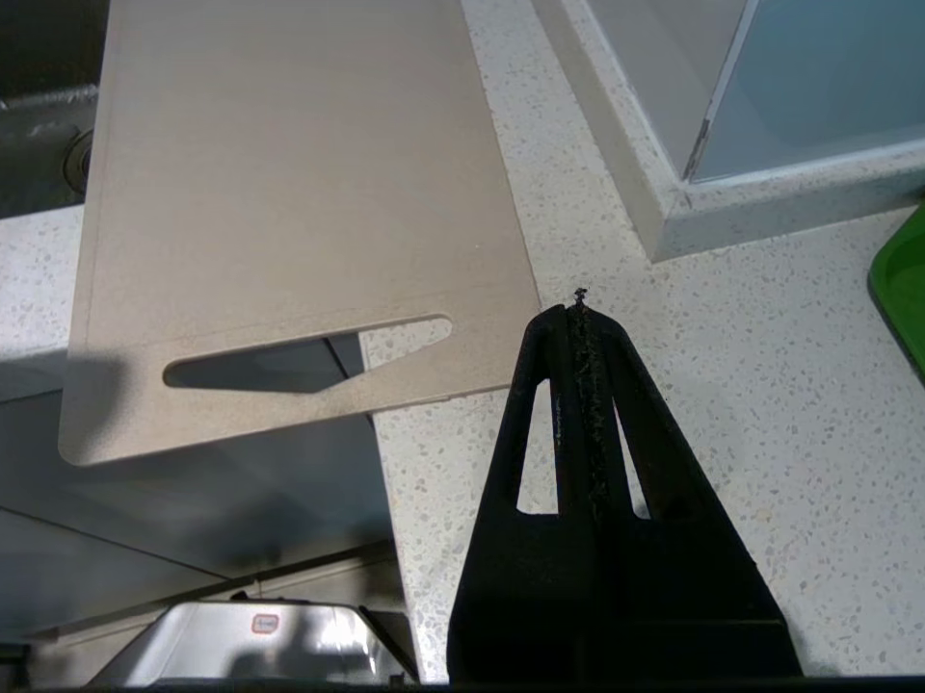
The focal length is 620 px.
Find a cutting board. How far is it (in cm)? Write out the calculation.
Location: (300, 213)
Edge pixels: (83, 232), (519, 232)
Apparent size = 519 − 83 = 436 px
Physical size ≈ 24.7 cm
Distance from the camera = focal length × physical size ÷ apparent size = 620 × 24.7 ÷ 436 = 35.1 cm
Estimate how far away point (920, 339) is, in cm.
31.4
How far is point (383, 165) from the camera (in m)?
0.370
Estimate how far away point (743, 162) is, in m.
0.310
